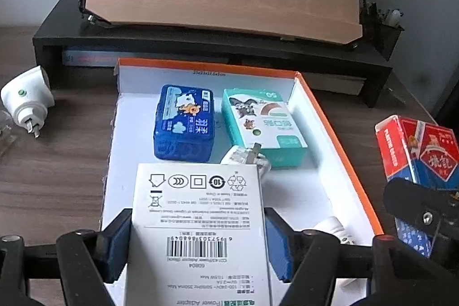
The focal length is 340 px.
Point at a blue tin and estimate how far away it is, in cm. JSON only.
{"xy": [185, 123], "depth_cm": 33.2}
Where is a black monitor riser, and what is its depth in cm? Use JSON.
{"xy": [215, 40], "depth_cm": 39.2}
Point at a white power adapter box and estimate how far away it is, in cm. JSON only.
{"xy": [201, 229], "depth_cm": 13.4}
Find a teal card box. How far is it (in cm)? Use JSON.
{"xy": [264, 127], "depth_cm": 34.6}
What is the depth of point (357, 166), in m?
0.373
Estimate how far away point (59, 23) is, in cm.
38.2
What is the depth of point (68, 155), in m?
0.327
